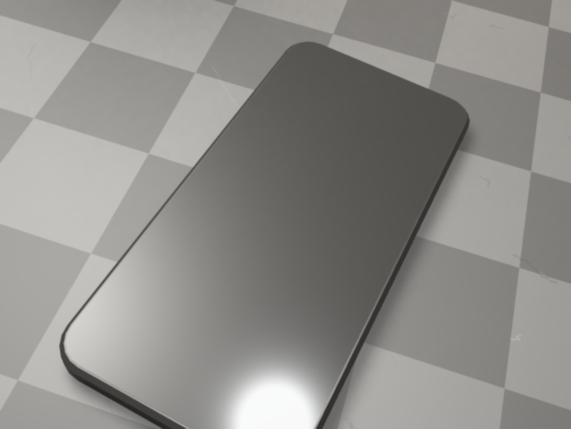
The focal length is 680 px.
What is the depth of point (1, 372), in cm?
19.2
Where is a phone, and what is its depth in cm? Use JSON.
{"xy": [271, 252], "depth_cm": 21.4}
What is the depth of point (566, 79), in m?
0.288
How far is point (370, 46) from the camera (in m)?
0.288
